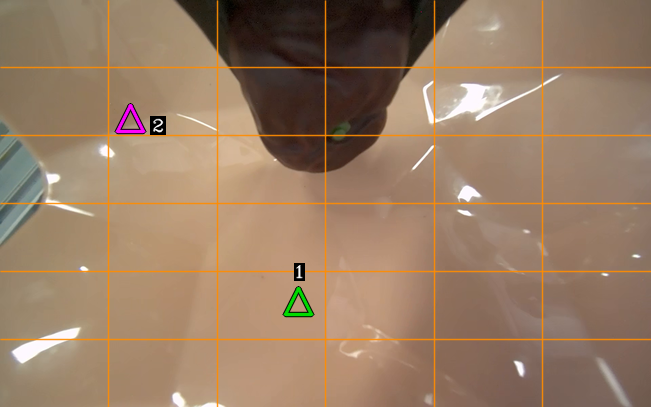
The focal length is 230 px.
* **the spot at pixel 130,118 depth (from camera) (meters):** 0.096
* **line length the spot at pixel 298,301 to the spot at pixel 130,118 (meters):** 0.100
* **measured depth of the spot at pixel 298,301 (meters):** 0.071
